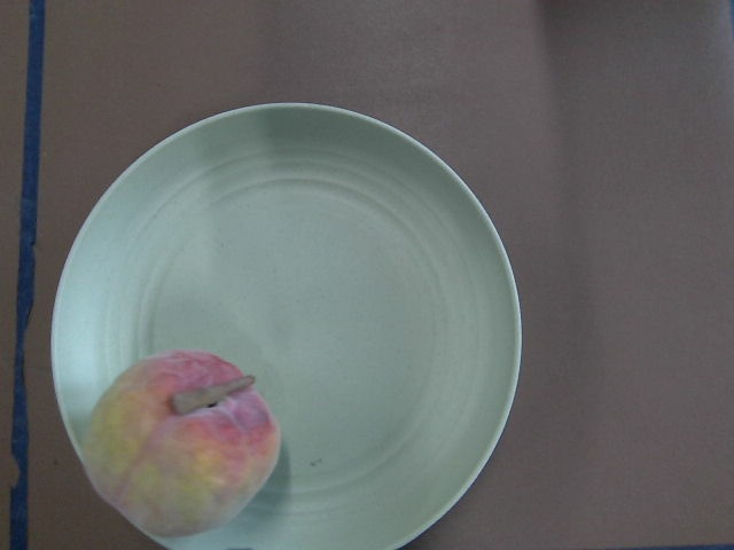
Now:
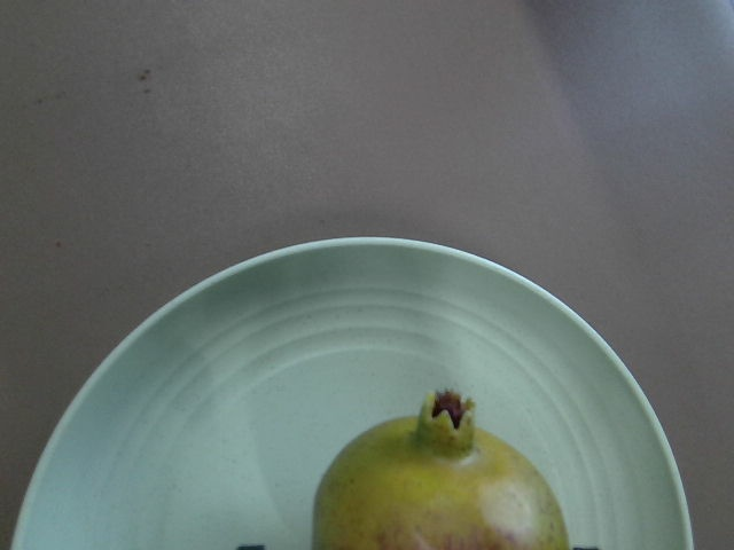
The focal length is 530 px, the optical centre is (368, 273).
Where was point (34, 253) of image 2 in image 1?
[141, 84]
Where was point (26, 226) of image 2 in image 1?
[141, 66]
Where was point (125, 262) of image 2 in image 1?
[192, 102]
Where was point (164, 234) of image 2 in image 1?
[221, 89]
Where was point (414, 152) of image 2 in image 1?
[408, 70]
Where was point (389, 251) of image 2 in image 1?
[356, 124]
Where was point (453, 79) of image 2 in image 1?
[455, 22]
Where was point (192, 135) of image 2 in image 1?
[256, 28]
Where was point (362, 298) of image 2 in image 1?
[333, 157]
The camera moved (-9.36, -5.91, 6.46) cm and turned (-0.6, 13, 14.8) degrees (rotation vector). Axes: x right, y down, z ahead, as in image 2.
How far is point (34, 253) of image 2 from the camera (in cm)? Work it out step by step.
Same point in image 1: (141, 84)
Lens distortion: small
Without the rotation = (141, 84) rotated by (0.6, -13, -14.8) degrees = (-71, 140)
Parallax in y = 140 - 253 = -113 px
Pixels from centre = 140 - 273 = -133 px
Depth = (focal length · move down - pixels from centre · move ahead) / parallax = (530 · (-5.91) - (-133) · 6.46) / (-113) = (-3132.3 - (-859.18)) / (-113) = -2273.12 / (-113) = 20.1 cm
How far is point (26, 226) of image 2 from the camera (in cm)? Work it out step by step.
Same point in image 1: (141, 66)
Lens distortion: small
Without the rotation = (141, 66) rotated by (0.6, -13, -14.8) degrees = (-77, 120)
Parallax in y = 120 - 226 = -106 px
Pixels from centre = 120 - 273 = -153 px
Depth = (focal length · move down - pixels from centre · move ahead) / parallax = (530 · (-5.91) - (-153) · 6.46) / (-106) = (-3132.3 - (-988.38)) / (-106) = -2143.92 / (-106) = 20.2 cm
